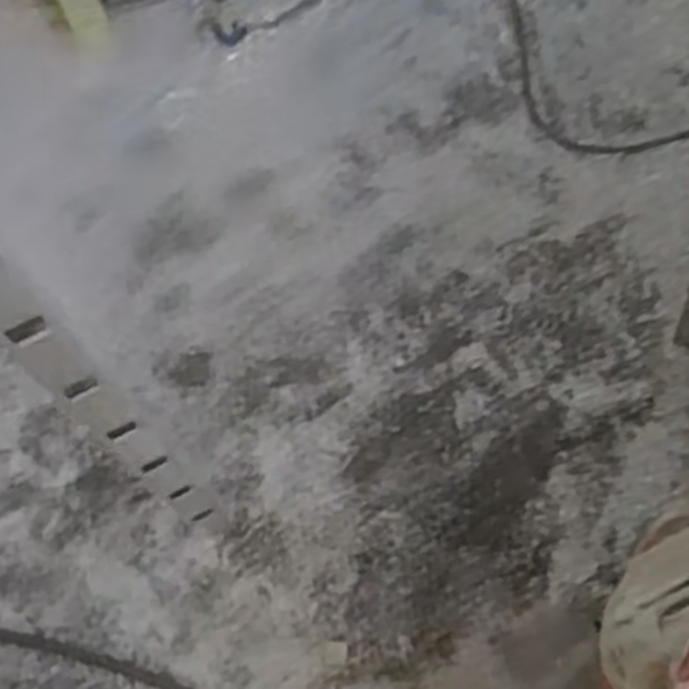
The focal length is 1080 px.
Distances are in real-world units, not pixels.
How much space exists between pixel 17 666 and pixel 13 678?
13 millimetres

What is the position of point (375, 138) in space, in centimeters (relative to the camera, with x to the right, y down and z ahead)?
(4.2, -27.6, 144.2)

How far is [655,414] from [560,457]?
4.83 inches

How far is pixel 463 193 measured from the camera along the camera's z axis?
140.3cm

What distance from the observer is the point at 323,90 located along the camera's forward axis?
1.48 metres

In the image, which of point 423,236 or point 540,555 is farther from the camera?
point 423,236

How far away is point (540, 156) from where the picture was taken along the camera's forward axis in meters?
1.42

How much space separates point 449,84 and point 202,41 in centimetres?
35.0

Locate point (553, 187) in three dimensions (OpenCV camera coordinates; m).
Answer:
(0.274, -0.205, 1.406)

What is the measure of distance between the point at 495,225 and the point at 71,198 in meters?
0.55

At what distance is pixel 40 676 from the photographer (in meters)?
1.22

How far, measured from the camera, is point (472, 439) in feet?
4.21

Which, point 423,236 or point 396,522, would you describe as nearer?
point 396,522

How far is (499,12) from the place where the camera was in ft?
4.97

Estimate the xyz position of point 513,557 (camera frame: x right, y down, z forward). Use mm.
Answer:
(192, 243, 1231)

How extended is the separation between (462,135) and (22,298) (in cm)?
89.8

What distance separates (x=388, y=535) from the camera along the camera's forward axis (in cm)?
125.0

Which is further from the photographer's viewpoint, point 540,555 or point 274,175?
point 274,175

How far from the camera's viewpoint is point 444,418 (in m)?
1.30

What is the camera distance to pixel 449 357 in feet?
4.35

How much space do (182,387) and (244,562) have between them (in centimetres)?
23.4
